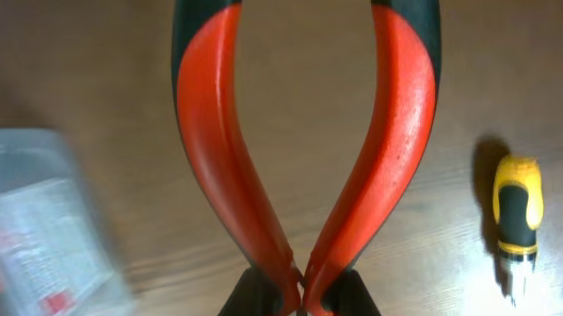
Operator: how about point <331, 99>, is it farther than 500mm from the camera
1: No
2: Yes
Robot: 1: No
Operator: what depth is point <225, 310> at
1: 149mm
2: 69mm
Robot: 2: 69mm
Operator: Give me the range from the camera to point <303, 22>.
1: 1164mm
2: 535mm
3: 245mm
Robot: 3: 245mm
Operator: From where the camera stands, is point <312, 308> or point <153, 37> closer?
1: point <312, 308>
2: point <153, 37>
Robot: 1: point <312, 308>
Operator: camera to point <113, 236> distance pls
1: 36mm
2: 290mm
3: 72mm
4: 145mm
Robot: 2: 290mm
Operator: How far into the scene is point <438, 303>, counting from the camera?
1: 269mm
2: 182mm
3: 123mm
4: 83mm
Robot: 1: 269mm
